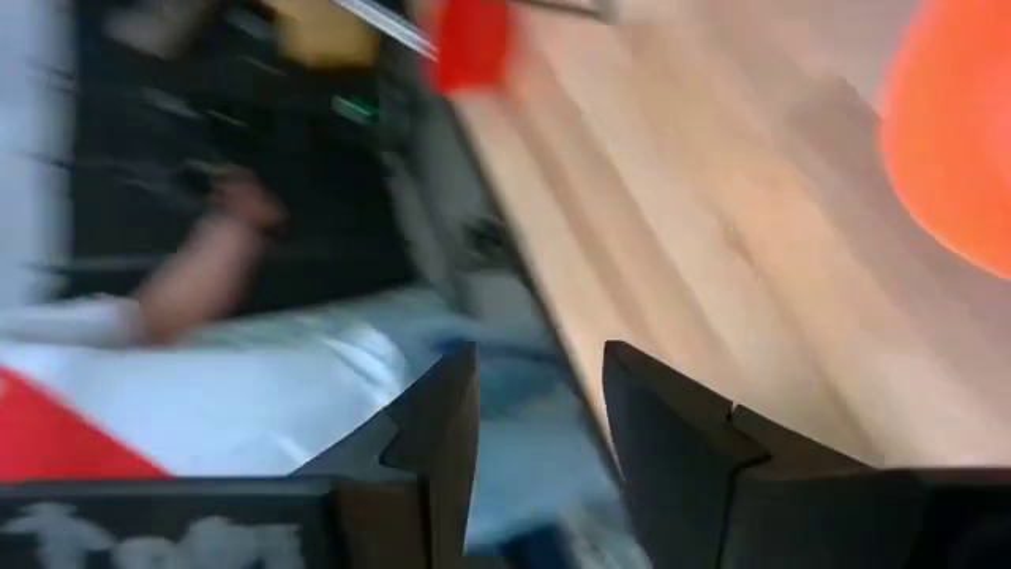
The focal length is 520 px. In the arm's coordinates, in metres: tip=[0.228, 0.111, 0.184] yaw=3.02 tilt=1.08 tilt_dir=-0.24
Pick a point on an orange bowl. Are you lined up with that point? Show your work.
Orange bowl: at (945, 120)
Going straight down, the gripper lands at: (968, 275)
Gap right in the picture ≈ -0.011 m
Gap up in the picture ≈ 0.056 m
Picture right, in the arm's axes = (cos(yaw), sin(yaw)) = (cos(3.02), sin(3.02)) = (-0.993, 0.121)
Picture up, in the arm's axes = (-sin(yaw), cos(yaw)) = (-0.121, -0.993)
Move = gap right × picture right + gap up × picture up = -0.011 × (-0.993, 0.121) + 0.056 × (-0.121, -0.993) = (0.004, -0.057) m
Goal = tip + move = (0.228, 0.111) + (0.004, -0.057) = (0.232, 0.054) m
Distance to move = √(0.004² + (-0.057)²) = 0.057 m
Lined up (within 0.02 m)? 0.057 ≥ 0.02, so no
